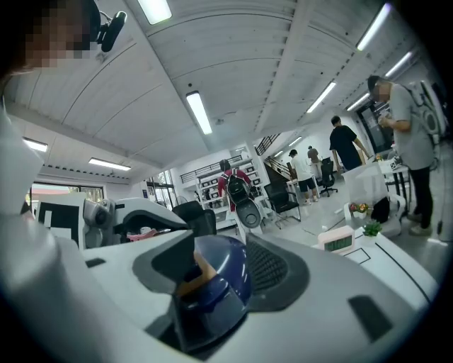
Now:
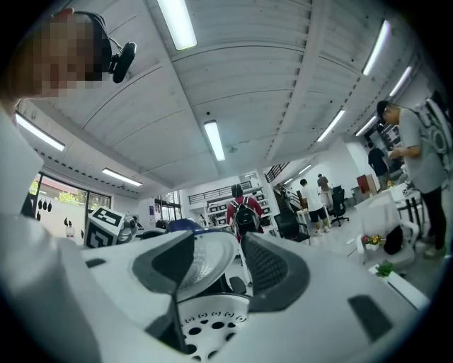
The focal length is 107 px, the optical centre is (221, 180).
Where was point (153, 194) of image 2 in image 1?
[144, 177]
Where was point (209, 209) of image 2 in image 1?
[201, 185]
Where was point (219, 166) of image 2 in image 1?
[207, 140]
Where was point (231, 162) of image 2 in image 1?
[219, 135]
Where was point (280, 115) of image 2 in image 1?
[268, 84]
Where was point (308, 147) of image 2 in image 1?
[298, 118]
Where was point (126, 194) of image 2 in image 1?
[117, 181]
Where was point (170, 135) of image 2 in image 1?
[153, 112]
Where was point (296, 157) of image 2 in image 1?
[286, 129]
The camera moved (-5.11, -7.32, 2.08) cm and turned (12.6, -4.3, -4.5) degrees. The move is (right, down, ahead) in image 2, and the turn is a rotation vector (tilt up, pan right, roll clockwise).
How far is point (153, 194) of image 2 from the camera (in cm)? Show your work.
Match in image 1: (144, 177)
Lens distortion: too large to triangulate
Estimated depth ≈ 381.5 cm
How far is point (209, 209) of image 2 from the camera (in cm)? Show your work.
Match in image 1: (201, 185)
Lens distortion: small
Corrected for the turn = (201, 185) rotated by (-12.6, 4.3, 4.5) degrees = (207, 208)
Parallax in x = 207 - 209 = -2 px, too small to triangulate
Estimated depth ≈ 320.3 cm
